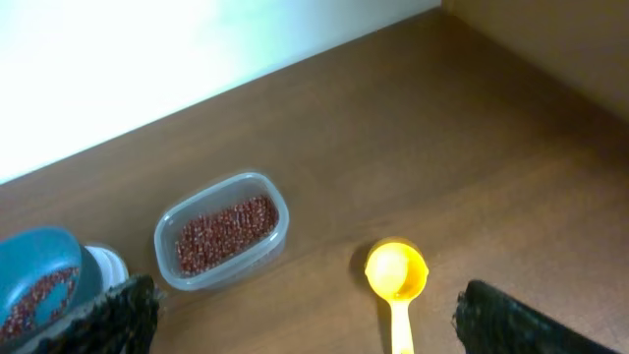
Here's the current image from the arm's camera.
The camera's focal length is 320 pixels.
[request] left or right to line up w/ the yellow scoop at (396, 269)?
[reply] Right, judging by the image.
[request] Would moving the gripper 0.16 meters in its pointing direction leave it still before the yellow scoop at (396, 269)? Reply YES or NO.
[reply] YES
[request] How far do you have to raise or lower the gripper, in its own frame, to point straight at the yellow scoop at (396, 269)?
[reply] Shift 0.188 meters down.
